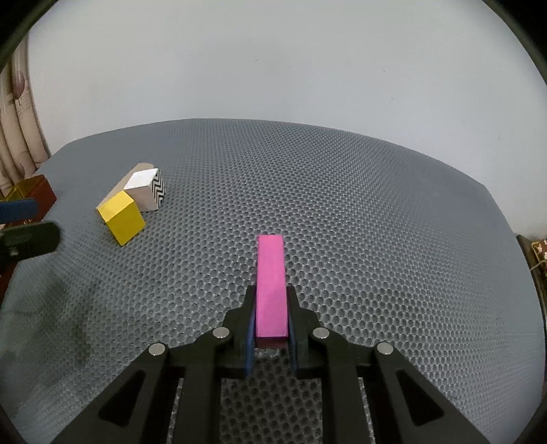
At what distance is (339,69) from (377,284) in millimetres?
369

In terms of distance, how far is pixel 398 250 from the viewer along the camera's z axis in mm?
187

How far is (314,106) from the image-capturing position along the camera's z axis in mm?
353

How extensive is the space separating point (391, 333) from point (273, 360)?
0.09 metres

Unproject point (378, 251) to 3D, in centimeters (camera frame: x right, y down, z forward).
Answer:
(10.2, 1.8, 18.4)

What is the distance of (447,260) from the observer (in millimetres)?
177

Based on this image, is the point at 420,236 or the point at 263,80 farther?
the point at 263,80

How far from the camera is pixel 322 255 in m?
0.18

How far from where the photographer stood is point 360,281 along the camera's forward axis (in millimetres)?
163

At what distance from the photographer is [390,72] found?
0.26m

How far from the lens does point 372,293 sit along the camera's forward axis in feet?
0.51

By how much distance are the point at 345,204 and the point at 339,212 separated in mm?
19

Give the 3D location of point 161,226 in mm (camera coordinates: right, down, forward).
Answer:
(-117, -7, 199)

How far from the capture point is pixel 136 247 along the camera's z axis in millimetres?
180

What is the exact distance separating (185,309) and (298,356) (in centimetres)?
10.7

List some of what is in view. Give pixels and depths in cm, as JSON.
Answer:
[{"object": "gray bumpy mat", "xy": [376, 221], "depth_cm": 21.2}, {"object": "pink block", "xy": [271, 290], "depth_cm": 10.8}]

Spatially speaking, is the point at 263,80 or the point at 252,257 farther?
the point at 263,80

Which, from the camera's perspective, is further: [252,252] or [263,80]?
[263,80]
